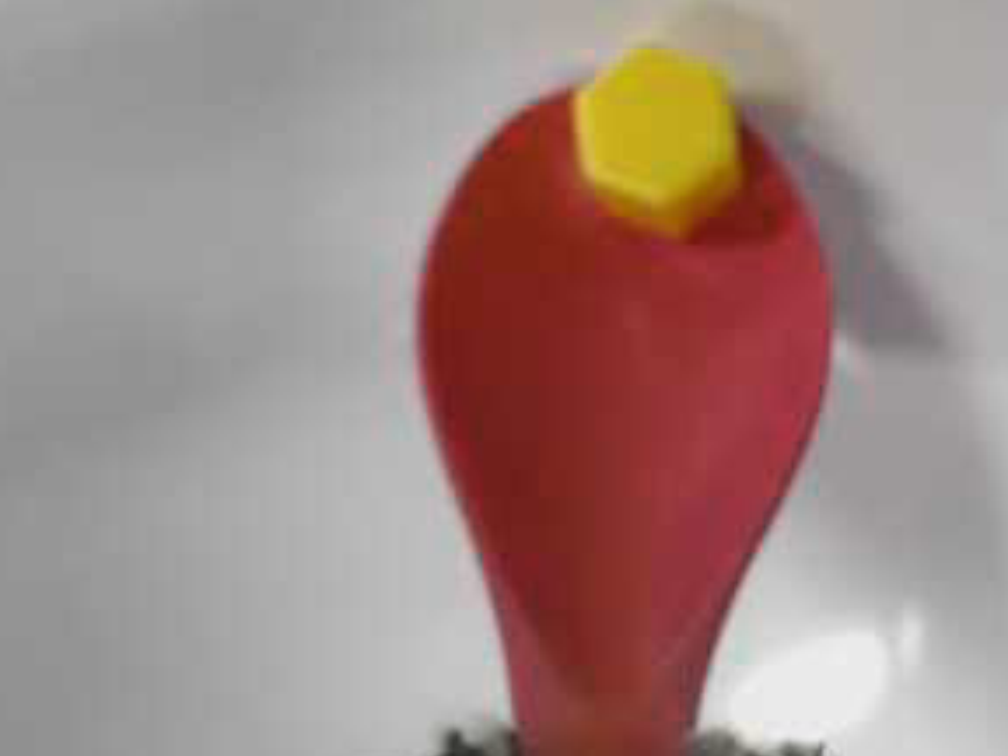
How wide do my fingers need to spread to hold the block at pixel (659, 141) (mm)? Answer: 15 mm
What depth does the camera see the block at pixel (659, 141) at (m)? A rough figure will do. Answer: 0.20 m
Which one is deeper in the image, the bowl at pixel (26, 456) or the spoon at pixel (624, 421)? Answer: the bowl
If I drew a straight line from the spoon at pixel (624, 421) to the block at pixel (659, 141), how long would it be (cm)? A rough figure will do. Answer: 3 cm
